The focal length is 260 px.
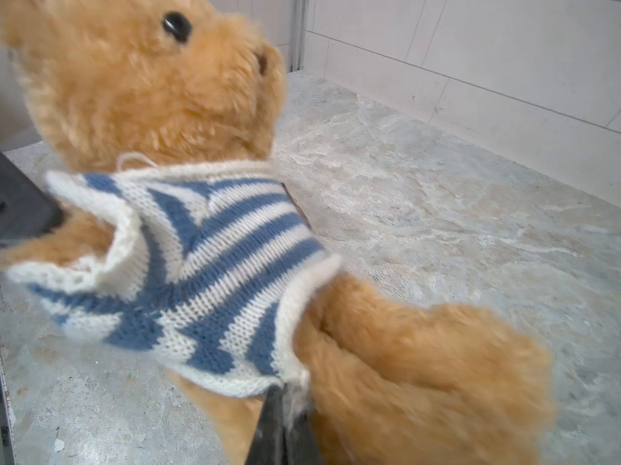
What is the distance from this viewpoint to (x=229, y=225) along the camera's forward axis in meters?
0.094

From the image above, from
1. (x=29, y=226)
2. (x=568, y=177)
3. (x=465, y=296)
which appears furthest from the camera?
(x=568, y=177)

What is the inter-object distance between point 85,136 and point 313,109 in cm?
53.2

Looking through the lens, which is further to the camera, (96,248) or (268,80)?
(268,80)

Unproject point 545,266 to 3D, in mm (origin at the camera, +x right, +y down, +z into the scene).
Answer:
(272, 39, 345)

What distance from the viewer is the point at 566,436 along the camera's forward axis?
0.223 m

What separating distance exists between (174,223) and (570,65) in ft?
1.957

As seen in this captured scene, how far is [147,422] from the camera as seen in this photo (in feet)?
0.580

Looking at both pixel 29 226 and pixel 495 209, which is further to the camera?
pixel 495 209

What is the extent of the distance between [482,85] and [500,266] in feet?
1.136

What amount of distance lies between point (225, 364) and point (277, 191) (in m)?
0.072

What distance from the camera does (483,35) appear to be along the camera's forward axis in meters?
0.500

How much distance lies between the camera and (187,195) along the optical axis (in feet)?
0.301

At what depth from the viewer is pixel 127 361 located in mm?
202

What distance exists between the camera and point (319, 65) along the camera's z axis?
72.9 cm

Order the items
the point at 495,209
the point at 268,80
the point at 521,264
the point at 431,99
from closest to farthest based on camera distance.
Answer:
1. the point at 268,80
2. the point at 521,264
3. the point at 495,209
4. the point at 431,99

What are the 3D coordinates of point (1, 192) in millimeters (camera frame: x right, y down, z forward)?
(-100, -13, 74)

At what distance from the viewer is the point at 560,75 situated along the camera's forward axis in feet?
1.514

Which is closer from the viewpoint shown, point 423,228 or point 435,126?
point 423,228

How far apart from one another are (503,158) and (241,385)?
0.576 m

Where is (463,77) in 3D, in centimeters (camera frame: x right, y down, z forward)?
(27.2, -26.1, 53.8)

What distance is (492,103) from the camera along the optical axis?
525 mm

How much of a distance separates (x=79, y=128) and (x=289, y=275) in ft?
0.316
